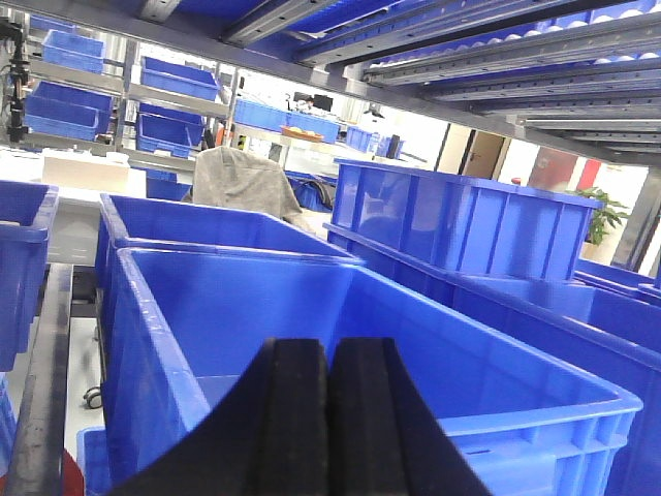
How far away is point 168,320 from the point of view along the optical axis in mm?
611

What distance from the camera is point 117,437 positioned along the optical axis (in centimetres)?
43.8

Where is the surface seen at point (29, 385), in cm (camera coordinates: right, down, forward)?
(-29.0, 16.0, 51.6)

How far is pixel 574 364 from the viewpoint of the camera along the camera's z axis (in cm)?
56.4

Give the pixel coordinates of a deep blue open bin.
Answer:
[406,354]

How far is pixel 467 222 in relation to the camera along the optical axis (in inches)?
31.41

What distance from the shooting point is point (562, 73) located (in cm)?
81.0

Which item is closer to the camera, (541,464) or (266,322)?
(541,464)

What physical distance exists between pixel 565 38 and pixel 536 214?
30.9cm

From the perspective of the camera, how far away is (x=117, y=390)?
17.78 inches

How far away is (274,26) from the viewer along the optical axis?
78.0cm

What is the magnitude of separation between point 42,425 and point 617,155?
146.1 centimetres

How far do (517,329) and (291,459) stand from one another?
632 mm

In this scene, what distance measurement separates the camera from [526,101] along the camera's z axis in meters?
1.045

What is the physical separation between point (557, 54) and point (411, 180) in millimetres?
304

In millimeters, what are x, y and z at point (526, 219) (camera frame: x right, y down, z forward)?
(348, -11, 859)

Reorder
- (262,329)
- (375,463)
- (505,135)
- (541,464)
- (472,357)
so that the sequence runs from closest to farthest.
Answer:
(375,463) → (541,464) → (472,357) → (262,329) → (505,135)

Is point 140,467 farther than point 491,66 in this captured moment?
No
